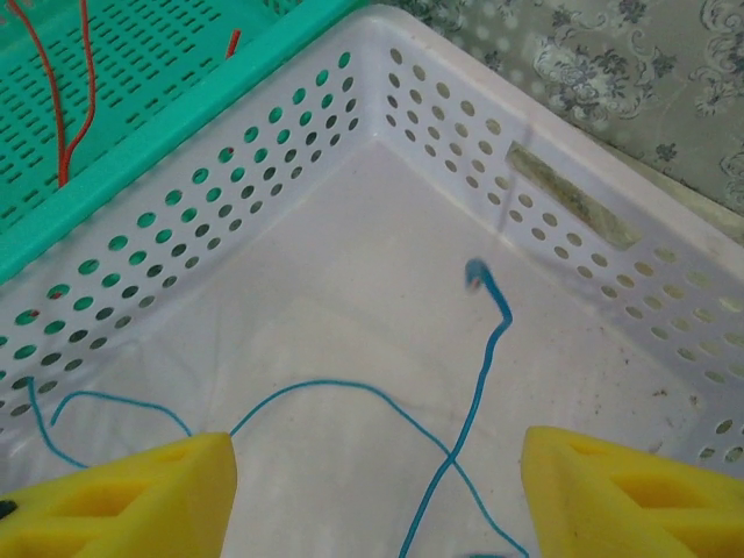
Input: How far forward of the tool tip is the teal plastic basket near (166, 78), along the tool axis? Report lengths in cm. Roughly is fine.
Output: 25
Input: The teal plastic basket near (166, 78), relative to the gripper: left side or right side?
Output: left
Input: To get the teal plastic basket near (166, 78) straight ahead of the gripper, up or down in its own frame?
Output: up
